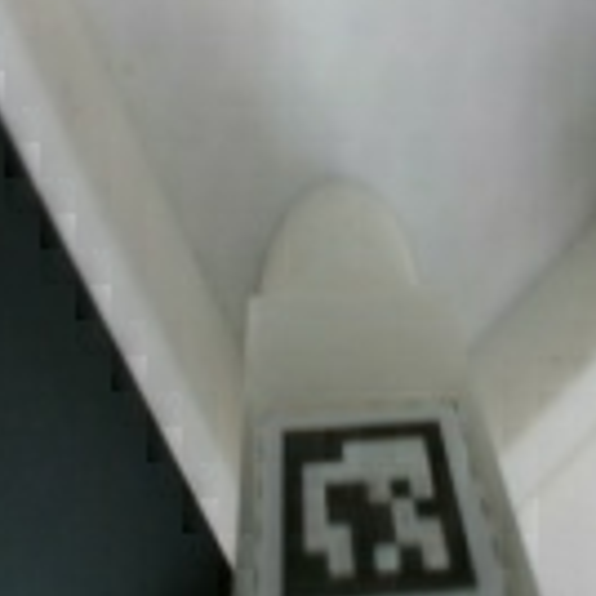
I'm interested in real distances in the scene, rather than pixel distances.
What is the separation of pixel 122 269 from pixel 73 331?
0.037 m

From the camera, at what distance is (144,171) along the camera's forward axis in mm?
134

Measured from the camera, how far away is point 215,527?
121mm

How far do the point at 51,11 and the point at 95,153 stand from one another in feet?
0.054

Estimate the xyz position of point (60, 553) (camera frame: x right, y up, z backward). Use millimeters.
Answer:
(-52, -32, -157)

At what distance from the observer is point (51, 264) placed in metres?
0.143

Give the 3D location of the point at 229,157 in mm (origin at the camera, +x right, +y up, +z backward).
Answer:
(-13, 15, -135)

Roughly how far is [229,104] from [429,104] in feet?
0.124

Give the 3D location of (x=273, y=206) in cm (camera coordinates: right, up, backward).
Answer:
(-0.5, 1.0, -13.7)

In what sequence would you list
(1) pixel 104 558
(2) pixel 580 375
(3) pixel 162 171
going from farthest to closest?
(1) pixel 104 558 → (3) pixel 162 171 → (2) pixel 580 375

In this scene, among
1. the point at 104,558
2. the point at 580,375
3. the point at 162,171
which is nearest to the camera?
the point at 580,375

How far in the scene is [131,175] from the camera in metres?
0.128

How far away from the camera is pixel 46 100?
0.362 ft

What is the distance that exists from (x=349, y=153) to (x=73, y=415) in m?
0.066

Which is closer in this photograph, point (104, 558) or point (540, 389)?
point (540, 389)

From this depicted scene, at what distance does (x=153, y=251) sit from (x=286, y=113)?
0.029 meters

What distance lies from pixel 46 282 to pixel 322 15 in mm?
63

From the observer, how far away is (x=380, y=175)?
0.135m

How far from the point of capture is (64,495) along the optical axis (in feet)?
0.505

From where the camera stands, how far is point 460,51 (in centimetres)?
13.0

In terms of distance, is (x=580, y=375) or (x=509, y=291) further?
(x=509, y=291)

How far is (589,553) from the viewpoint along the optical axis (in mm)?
123

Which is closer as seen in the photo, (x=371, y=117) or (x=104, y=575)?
(x=371, y=117)
